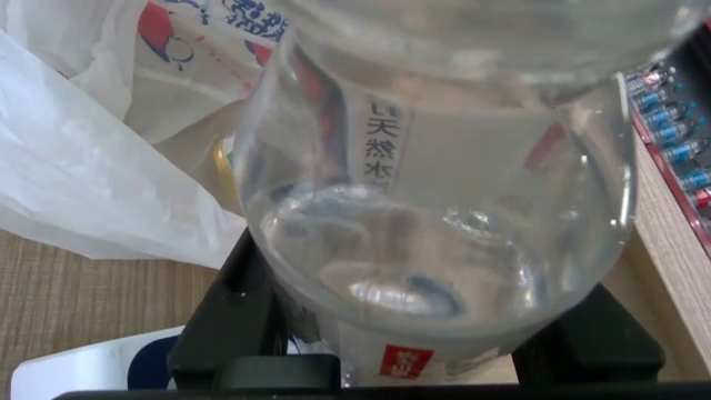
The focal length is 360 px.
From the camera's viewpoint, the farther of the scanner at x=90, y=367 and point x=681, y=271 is point x=681, y=271.
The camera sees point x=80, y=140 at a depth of 0.111 m.
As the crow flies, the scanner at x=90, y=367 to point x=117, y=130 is 0.080 m.
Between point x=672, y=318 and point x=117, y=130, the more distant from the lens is point x=672, y=318.
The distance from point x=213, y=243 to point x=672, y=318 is 0.274 m.
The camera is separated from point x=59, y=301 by 0.161 m.
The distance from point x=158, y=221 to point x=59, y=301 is 0.074 m.
